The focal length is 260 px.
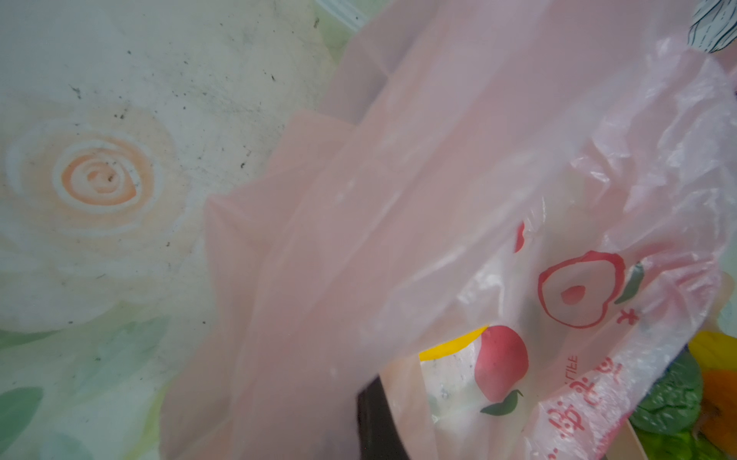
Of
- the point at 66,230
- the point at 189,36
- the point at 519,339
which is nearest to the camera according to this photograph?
the point at 66,230

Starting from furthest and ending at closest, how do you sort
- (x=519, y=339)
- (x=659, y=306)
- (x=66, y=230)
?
(x=519, y=339), (x=659, y=306), (x=66, y=230)

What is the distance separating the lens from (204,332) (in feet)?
0.426

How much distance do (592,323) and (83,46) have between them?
1.125 feet

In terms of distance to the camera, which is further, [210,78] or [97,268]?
[210,78]

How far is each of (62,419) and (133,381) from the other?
0.024 m

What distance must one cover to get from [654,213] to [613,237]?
25mm

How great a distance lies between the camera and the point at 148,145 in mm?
130

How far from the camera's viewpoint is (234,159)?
0.477ft

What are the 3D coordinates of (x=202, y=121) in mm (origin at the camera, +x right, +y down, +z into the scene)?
(-86, -51, 141)

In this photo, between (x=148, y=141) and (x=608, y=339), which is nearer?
(x=148, y=141)

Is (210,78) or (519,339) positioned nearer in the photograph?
(210,78)

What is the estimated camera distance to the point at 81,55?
0.123 m

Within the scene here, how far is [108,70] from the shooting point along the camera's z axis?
12.7cm

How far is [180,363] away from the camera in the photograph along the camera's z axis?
124mm

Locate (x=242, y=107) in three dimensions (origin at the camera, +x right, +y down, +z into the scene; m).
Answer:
(-0.068, -0.062, 0.151)

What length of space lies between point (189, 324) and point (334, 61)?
17.3 cm

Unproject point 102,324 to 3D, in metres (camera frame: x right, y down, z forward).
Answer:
(-0.114, 0.043, 0.115)

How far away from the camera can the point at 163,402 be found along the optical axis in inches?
4.73

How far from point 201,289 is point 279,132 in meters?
0.093

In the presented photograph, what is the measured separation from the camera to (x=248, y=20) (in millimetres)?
159

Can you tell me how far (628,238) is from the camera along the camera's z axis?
0.594ft
